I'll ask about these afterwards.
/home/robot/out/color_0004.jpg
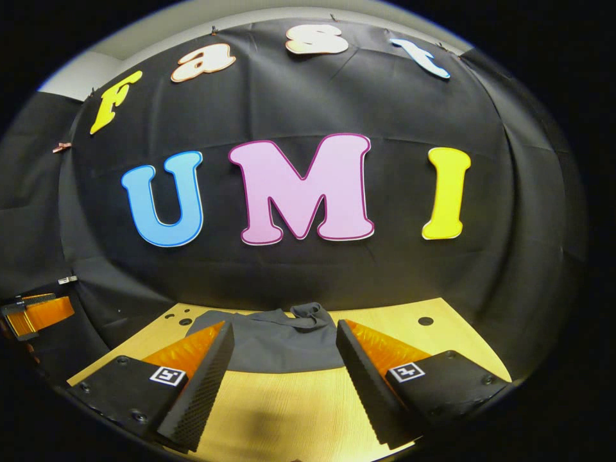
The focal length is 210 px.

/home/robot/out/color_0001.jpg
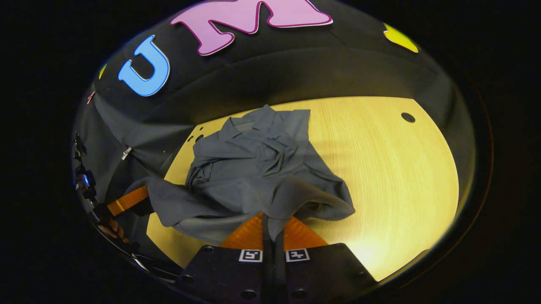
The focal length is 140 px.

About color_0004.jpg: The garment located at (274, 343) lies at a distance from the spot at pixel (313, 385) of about 20.9 centimetres.
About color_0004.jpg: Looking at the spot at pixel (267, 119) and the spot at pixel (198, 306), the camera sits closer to the spot at pixel (267, 119).
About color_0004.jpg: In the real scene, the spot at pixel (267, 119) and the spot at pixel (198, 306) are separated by 82.9 centimetres, point to point.
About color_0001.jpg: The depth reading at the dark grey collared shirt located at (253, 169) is 35.3 centimetres.
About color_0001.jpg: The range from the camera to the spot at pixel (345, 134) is 33.1 centimetres.
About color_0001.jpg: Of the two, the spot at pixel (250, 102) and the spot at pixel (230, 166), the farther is the spot at pixel (250, 102).
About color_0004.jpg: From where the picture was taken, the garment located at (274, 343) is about 51.4 centimetres away.
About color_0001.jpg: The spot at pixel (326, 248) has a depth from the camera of 6.1 centimetres.
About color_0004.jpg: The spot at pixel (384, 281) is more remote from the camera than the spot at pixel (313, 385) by 29.9 centimetres.
